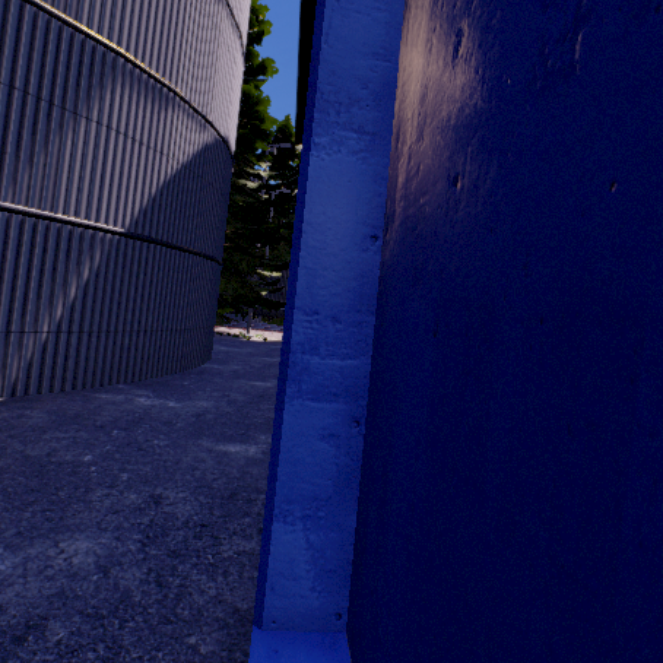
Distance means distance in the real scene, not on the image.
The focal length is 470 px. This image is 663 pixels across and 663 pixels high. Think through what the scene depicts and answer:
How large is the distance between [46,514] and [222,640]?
200 cm

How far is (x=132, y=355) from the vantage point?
9.17 meters

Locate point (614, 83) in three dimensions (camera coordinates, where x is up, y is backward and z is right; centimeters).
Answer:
(40, -71, 46)

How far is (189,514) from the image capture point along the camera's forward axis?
3.99 m

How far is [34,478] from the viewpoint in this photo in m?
4.42

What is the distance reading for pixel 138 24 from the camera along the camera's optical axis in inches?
319

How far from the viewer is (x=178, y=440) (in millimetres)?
5917

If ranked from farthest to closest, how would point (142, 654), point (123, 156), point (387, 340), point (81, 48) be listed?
point (123, 156) > point (81, 48) > point (142, 654) > point (387, 340)

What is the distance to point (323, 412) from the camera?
8.55 ft

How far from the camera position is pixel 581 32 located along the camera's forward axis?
80cm

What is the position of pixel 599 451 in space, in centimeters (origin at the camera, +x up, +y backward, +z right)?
(-18, -72, 40)

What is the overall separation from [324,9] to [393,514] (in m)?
2.60

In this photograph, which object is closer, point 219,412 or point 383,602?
point 383,602

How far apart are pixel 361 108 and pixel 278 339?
2160 centimetres

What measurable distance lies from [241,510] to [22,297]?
5.35m

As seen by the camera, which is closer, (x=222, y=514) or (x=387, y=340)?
(x=387, y=340)

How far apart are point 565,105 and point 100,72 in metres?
8.99

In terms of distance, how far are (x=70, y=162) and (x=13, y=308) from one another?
2.47 m

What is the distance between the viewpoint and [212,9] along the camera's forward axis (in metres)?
10.1

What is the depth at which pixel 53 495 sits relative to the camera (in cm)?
411

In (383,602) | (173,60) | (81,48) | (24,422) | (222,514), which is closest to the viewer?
(383,602)

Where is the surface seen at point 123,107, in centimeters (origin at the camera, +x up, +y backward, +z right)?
(403, -811, -372)

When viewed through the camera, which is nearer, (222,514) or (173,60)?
(222,514)
